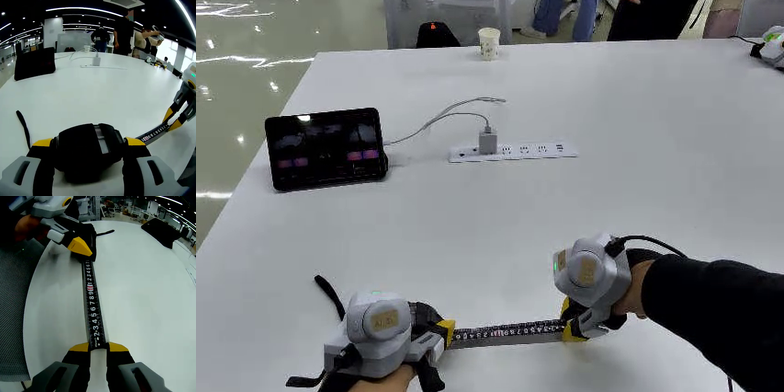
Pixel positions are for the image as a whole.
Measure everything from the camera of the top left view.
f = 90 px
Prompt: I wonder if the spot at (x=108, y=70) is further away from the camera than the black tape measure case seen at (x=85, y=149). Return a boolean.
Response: true

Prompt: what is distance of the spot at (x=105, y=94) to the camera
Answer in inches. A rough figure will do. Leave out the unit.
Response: 11

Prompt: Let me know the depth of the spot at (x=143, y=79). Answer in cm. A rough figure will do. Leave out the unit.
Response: 44

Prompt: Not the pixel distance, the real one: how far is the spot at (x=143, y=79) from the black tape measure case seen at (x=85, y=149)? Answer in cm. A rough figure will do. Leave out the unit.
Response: 49

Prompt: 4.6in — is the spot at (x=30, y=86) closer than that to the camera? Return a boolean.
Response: false

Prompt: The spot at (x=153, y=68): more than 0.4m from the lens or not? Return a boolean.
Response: true

